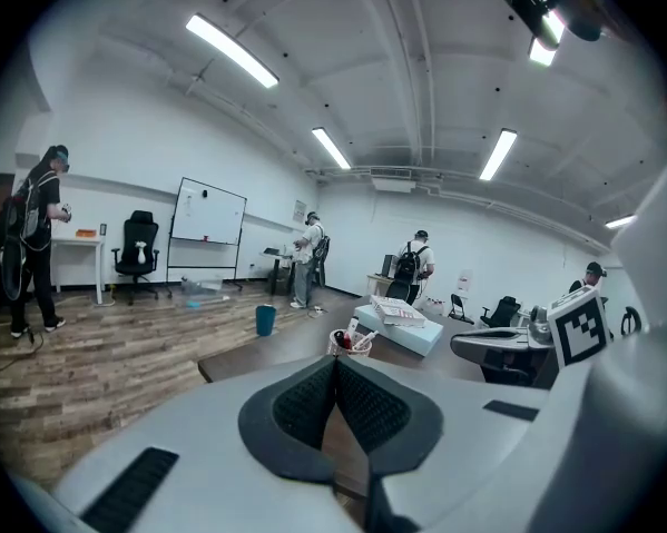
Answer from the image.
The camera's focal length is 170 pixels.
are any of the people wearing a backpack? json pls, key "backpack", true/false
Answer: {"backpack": true}
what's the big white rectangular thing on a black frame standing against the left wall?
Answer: a whiteboard
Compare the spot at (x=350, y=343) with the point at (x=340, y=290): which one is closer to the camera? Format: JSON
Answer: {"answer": "spot at (x=350, y=343)"}
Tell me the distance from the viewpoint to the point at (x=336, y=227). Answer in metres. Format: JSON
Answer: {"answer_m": 4.60}
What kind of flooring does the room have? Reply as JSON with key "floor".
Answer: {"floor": "wood-look planks"}
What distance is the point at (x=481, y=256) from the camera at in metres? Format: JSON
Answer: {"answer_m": 2.97}
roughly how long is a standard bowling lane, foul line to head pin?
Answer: 60 feet (about 18.3 m)
